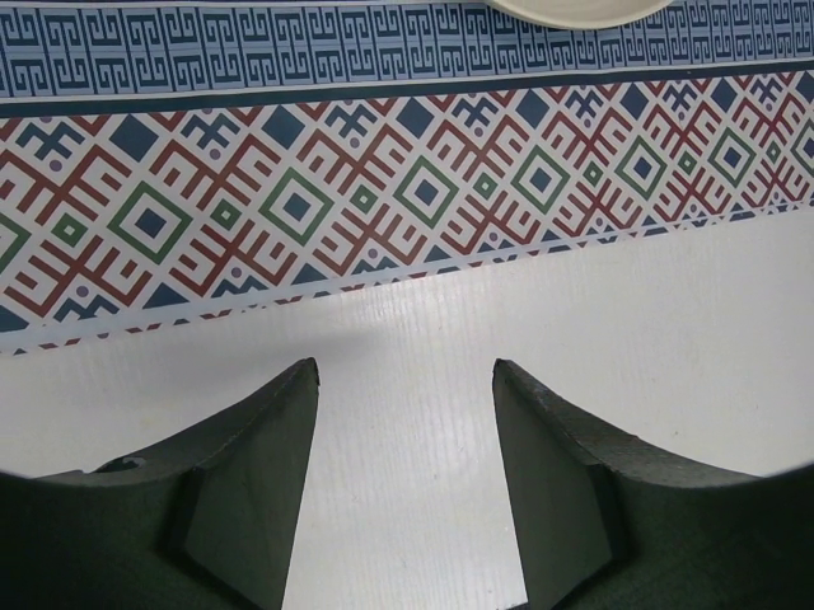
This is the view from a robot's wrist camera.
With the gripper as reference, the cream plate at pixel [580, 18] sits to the right.
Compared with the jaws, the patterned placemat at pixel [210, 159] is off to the left.
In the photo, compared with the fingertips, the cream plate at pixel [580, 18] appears higher.
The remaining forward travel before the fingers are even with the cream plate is 17.2 centimeters.
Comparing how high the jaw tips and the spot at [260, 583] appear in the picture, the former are higher.
